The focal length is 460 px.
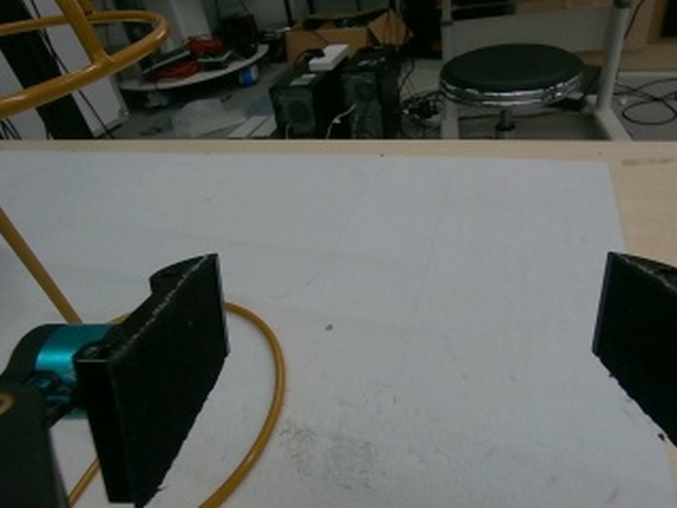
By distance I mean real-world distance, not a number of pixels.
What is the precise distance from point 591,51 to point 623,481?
1923mm

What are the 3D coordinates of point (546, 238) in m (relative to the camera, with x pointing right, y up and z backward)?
(0.142, 0.011, -0.307)

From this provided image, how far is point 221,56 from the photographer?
2.838 metres

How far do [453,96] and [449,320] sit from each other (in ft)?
2.913

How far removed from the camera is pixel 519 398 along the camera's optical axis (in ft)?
0.716

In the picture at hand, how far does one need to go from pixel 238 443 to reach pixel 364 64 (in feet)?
5.539

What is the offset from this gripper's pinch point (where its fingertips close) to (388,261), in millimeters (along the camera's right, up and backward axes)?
(20, 1, -203)

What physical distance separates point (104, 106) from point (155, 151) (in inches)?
94.52

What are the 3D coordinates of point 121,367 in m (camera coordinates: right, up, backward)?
(-0.030, -0.016, -0.065)

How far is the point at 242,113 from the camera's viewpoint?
249.3 centimetres

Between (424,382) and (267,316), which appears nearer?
(424,382)

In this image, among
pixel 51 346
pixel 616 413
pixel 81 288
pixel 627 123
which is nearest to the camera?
pixel 51 346

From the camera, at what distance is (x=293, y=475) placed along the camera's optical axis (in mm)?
209

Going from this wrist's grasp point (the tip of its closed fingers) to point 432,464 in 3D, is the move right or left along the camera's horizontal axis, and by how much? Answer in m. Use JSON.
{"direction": "right", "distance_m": 0.027}

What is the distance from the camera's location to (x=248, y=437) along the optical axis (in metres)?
0.228

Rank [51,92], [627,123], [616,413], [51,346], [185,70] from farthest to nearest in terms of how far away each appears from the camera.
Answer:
[185,70]
[627,123]
[616,413]
[51,92]
[51,346]

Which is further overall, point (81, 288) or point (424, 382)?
point (81, 288)

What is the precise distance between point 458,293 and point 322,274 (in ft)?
0.303

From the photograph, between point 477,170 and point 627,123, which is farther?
point 627,123

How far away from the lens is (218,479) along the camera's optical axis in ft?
0.700

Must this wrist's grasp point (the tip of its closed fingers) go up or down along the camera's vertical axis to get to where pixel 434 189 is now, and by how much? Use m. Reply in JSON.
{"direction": "up", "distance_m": 0.060}

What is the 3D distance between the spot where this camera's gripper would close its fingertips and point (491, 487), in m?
0.129

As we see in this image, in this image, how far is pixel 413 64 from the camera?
8.384ft

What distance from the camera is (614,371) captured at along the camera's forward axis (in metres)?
0.091

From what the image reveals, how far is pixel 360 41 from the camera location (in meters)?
2.420

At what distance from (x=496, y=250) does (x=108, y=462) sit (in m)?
0.278

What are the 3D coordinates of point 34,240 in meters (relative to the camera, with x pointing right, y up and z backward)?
(-0.272, 0.012, -0.423)
